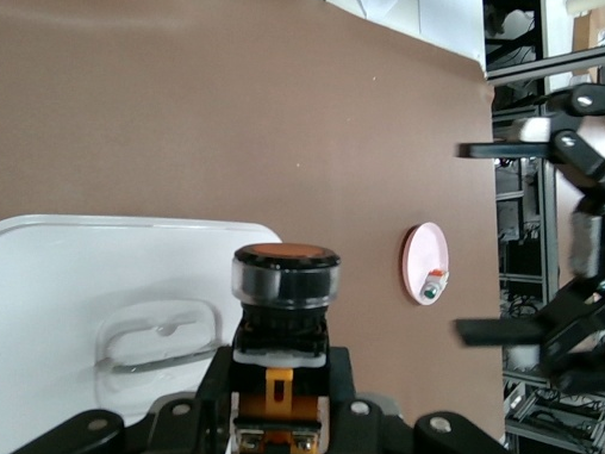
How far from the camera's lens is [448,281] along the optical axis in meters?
1.146

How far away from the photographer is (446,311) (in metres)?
1.135

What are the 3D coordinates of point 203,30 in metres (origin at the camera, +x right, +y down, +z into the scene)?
(-0.135, -0.266, 0.618)

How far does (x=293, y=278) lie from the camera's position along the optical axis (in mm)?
137

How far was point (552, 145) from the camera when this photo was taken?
22.8cm

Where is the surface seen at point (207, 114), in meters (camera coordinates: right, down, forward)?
(-0.129, -0.152, 0.626)

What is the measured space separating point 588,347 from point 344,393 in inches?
6.98

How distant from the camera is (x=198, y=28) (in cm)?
61.4

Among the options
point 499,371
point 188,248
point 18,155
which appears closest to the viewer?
point 188,248

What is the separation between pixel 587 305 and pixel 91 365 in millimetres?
345

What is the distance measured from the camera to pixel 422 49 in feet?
3.451

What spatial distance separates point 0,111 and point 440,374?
1.026 m

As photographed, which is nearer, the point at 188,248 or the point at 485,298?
the point at 188,248

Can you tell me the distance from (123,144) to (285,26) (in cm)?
34.7

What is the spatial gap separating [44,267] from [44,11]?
300 mm

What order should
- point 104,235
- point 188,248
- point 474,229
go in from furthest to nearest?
1. point 474,229
2. point 188,248
3. point 104,235

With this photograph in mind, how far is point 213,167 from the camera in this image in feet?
2.076

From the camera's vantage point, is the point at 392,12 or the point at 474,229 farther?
the point at 474,229

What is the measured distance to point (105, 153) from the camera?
525mm

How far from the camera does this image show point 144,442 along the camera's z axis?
113mm

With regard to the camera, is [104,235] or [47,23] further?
[47,23]

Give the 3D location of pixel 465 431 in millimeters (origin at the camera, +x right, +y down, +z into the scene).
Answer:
(38, 48, 109)

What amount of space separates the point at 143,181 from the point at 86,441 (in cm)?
48.7
